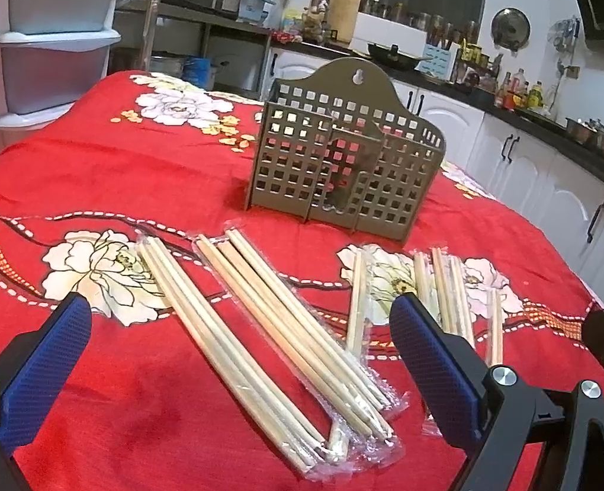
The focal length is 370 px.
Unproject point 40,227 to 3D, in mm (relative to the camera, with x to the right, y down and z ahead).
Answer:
(-194, -9, 223)

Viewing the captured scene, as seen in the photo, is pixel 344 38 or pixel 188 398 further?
pixel 344 38

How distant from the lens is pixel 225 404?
0.166 meters

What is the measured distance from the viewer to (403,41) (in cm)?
207.4

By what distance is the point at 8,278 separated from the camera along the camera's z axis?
0.177m

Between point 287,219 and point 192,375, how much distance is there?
199 mm

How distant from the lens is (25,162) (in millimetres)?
289

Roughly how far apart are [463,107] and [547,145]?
743 mm

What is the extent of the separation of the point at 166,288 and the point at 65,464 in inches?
5.22

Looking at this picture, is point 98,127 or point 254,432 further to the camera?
point 98,127

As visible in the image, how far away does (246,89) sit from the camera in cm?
182.3

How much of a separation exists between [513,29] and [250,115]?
2309 millimetres

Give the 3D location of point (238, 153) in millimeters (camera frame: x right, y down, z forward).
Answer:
(-81, -118, 454)

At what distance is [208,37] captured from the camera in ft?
5.635

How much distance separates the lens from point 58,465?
105 mm

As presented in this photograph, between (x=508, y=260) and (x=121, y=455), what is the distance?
43.7cm

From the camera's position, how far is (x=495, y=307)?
30.6 centimetres

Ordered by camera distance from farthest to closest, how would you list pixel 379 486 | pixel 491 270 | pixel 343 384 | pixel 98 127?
pixel 98 127
pixel 491 270
pixel 343 384
pixel 379 486

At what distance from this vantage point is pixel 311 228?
13.50 inches

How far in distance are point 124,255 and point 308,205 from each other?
18.0 cm

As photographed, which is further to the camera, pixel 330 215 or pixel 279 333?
pixel 330 215

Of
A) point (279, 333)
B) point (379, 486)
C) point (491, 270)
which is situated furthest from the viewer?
point (491, 270)

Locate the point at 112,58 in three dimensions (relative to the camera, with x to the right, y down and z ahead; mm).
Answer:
(-519, -519, 822)
